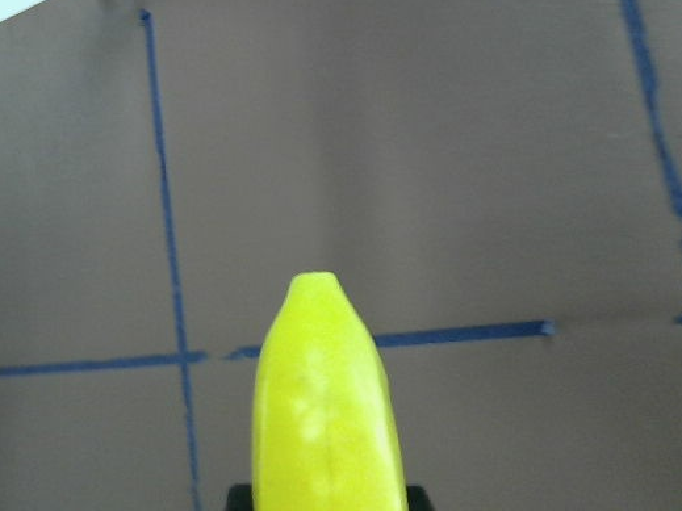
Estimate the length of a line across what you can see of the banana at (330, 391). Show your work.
Actual span ~ 3.1 cm
Opposite edges: (255, 391), (388, 391)
Apparent span = 388 - 255 = 133 px
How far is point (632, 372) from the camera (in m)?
0.377
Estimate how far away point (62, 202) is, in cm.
64.1
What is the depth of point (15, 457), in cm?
63.6
